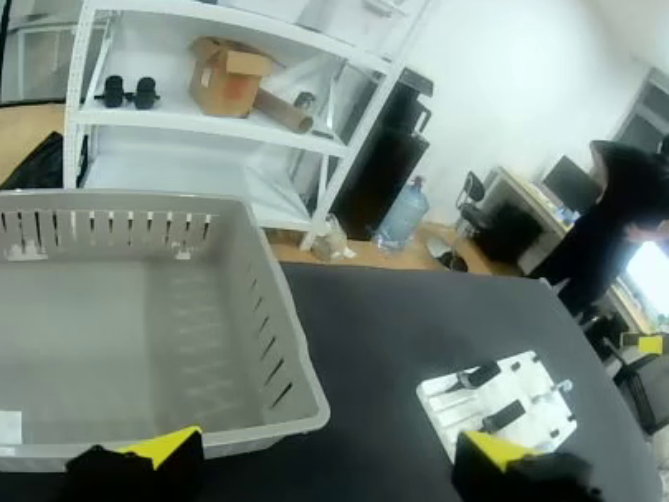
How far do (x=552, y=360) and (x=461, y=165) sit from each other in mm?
2034

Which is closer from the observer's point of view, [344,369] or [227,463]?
[227,463]

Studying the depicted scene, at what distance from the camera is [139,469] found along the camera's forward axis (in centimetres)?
5.9

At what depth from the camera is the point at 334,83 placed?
5.378ft

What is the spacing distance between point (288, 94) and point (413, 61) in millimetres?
723

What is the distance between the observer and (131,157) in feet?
4.99

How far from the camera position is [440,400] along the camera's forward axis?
1.100ft

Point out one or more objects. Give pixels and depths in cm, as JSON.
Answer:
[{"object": "gray bin", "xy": [99, 332], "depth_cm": 24.2}]

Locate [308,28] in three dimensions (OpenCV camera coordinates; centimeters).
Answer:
(-9.0, -82.6, 109.0)

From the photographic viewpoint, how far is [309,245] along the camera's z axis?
175.9 centimetres

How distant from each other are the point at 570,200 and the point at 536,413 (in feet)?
8.35

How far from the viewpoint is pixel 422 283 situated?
1.702 ft

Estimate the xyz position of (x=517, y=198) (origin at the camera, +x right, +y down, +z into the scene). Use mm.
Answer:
(1476, -469, 2533)

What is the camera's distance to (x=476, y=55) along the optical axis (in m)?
1.76

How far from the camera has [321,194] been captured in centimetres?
164.7

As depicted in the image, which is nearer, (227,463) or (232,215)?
(227,463)

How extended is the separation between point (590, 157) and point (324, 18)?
2.83 meters
